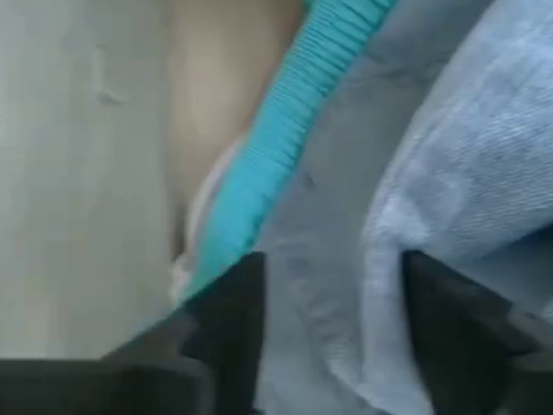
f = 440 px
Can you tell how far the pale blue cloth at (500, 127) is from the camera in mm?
93 mm
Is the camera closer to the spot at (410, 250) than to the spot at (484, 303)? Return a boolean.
false
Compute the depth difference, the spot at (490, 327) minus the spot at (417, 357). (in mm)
-28 mm
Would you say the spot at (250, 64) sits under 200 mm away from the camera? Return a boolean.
false
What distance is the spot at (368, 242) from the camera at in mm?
105 mm
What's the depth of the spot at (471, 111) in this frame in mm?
94 mm
